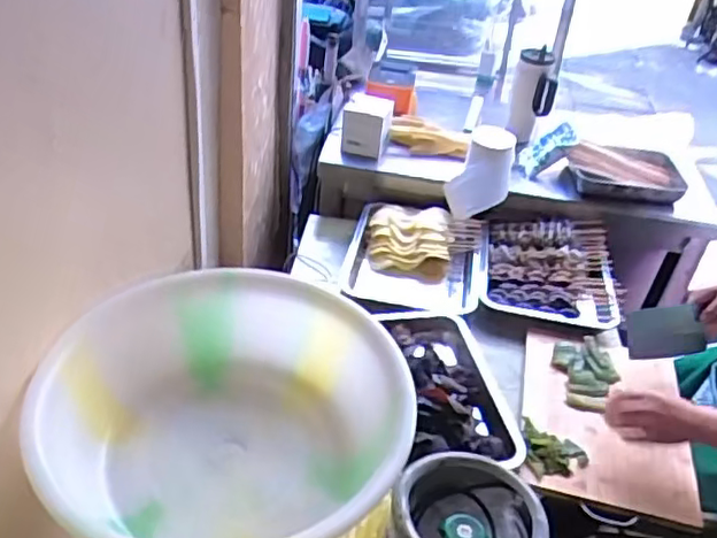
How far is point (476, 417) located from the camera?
3.530ft

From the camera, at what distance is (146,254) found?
141.5 centimetres

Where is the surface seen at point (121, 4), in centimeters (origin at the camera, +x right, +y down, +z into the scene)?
(-39.3, -43.9, 113.5)

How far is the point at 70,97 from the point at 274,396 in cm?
67.6

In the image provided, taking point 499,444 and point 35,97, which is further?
point 35,97

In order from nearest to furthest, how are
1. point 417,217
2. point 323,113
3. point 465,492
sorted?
1. point 465,492
2. point 417,217
3. point 323,113

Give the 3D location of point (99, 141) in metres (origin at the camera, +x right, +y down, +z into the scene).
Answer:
(-0.470, -0.230, 1.243)

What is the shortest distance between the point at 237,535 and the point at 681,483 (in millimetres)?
660

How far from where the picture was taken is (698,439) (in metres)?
1.04

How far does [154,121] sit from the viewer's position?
1.23m

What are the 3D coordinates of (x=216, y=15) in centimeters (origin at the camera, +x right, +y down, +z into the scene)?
(-24.2, -43.1, 116.8)

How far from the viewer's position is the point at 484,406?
111.9 centimetres

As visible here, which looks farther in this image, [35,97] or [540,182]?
[540,182]

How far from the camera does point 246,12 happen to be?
3.979 feet

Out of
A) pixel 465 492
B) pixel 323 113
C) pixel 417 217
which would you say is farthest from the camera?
pixel 323 113

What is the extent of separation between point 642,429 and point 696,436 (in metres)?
0.07

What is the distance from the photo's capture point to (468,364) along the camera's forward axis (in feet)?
3.92

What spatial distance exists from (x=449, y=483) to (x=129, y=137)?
2.714ft

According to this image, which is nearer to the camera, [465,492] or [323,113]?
[465,492]

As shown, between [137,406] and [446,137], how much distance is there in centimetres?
111.5

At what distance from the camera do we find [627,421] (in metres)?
1.09

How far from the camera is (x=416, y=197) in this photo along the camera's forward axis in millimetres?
1635

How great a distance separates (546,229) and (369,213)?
0.39 metres
